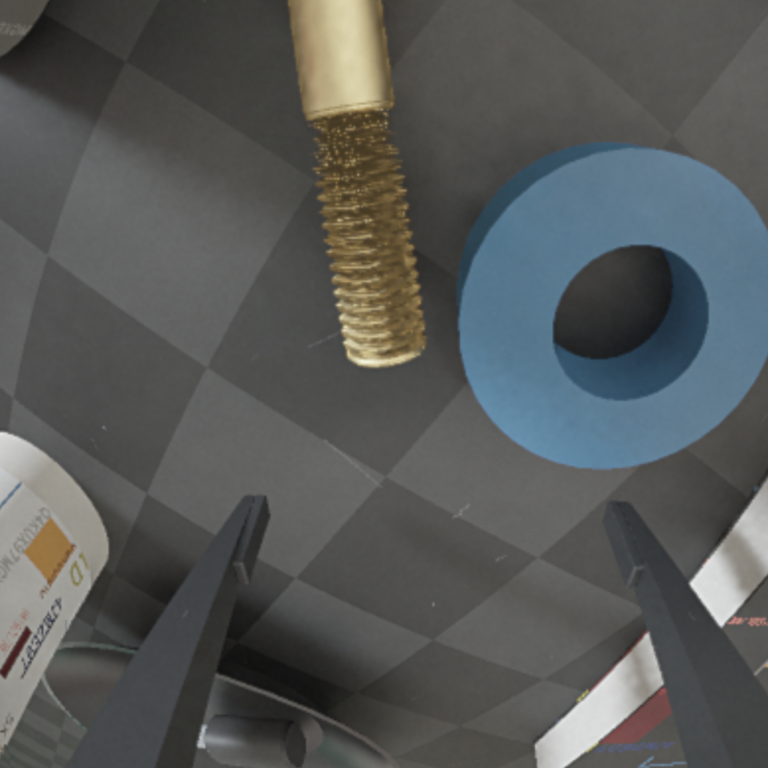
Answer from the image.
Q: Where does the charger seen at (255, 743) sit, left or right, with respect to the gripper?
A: For the charger seen at (255, 743), it's left.
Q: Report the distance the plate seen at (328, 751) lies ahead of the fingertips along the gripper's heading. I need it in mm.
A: Roughly 12 millimeters ahead of the tips.
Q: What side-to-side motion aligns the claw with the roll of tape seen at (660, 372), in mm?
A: It comes to 47 millimeters right.
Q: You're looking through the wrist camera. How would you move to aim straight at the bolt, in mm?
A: Shift it 14 millimeters left and 87 millimeters up.
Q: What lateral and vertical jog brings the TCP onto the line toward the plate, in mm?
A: Go 52 millimeters left and 178 millimeters down.
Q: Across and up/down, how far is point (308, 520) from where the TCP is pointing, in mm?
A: 36 millimeters left and 22 millimeters down, roughly.
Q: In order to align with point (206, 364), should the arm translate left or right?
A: Confirmed: left.
